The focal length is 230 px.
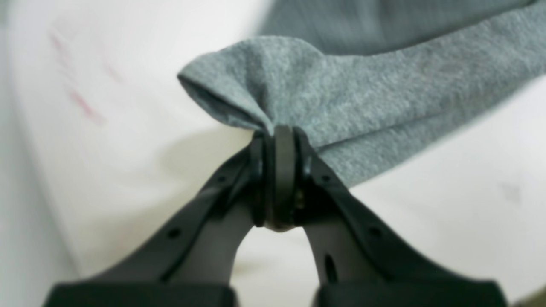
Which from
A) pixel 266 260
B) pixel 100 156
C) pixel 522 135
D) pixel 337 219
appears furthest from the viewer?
pixel 100 156

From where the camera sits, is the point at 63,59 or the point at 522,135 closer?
the point at 522,135

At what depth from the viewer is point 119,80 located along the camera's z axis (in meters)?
0.31

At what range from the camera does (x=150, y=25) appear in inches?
10.95

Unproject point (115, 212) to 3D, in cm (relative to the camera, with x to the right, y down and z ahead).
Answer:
(-23.7, 8.2, 33.6)

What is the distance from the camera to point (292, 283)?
0.762 ft

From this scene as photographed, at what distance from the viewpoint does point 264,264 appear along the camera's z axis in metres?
0.24

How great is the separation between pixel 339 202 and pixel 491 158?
0.16 m

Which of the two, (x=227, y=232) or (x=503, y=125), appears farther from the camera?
(x=503, y=125)

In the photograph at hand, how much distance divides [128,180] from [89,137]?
102mm

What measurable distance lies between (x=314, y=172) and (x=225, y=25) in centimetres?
21.0

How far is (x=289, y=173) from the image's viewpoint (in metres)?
0.09

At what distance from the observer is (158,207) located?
29.7cm

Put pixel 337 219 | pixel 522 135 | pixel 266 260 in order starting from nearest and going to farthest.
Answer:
pixel 337 219 < pixel 522 135 < pixel 266 260

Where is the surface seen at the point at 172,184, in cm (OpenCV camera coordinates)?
(-12.8, 3.5, 28.2)

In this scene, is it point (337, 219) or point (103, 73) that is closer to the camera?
point (337, 219)

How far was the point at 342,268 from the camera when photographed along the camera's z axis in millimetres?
69

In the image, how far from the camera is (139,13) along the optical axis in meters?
0.28

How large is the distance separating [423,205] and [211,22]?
0.865 feet

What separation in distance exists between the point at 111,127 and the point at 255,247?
26.0 cm

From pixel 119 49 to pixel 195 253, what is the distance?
35.1cm

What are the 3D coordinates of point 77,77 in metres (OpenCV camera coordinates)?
(-0.303, -0.119, 0.346)

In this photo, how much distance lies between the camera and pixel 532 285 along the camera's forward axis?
0.16 metres
